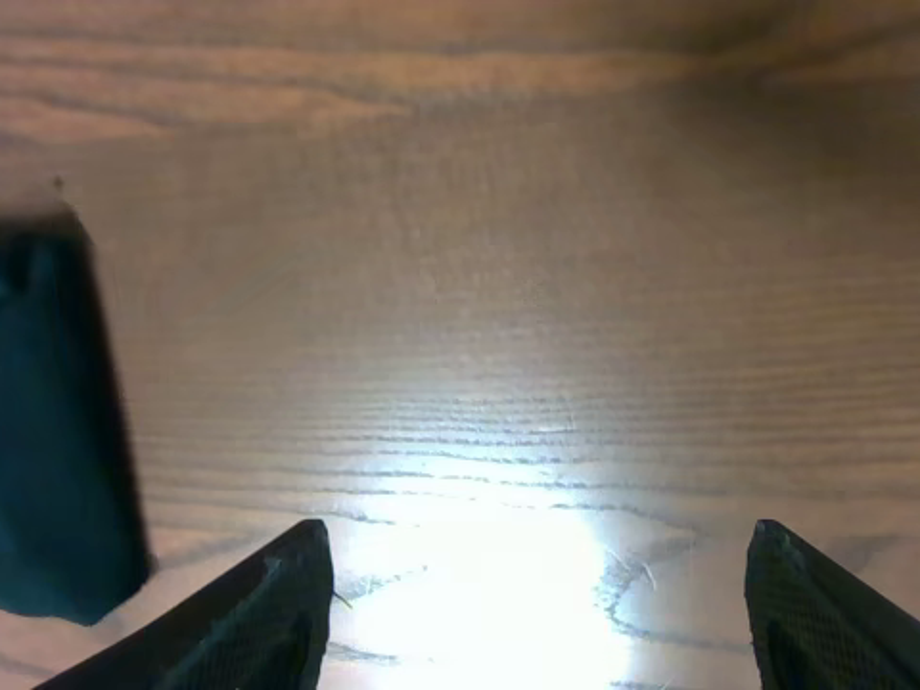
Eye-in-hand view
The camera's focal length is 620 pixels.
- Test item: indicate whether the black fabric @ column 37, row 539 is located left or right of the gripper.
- left
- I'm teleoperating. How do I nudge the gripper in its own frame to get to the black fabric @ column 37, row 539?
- left: 21.9cm; down: 11.9cm; forward: 13.6cm
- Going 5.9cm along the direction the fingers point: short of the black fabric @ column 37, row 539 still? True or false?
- true
